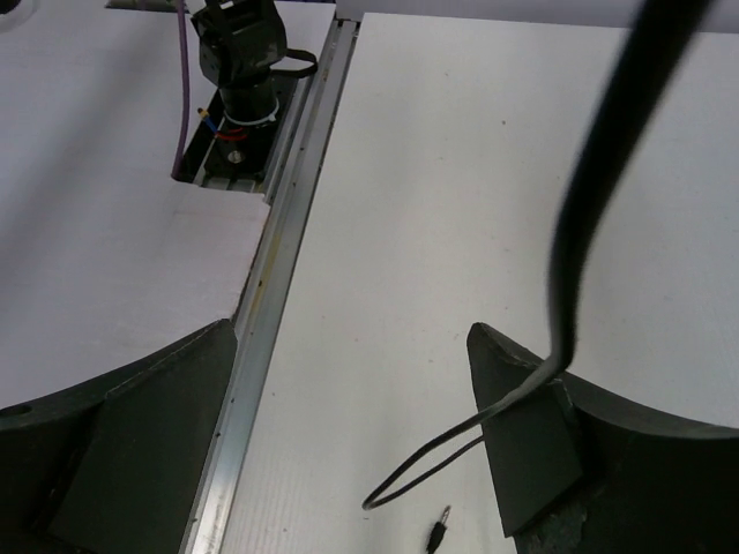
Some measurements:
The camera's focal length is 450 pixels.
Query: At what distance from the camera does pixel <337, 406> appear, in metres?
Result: About 0.360 metres.
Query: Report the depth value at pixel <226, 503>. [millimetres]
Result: That's 323 millimetres.
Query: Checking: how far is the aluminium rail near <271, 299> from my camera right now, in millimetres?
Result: 421 millimetres from the camera.
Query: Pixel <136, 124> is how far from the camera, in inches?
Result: Estimated at 22.1 inches.
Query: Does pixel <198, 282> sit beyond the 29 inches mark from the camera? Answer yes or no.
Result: No.
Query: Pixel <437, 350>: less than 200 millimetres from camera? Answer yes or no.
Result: No.
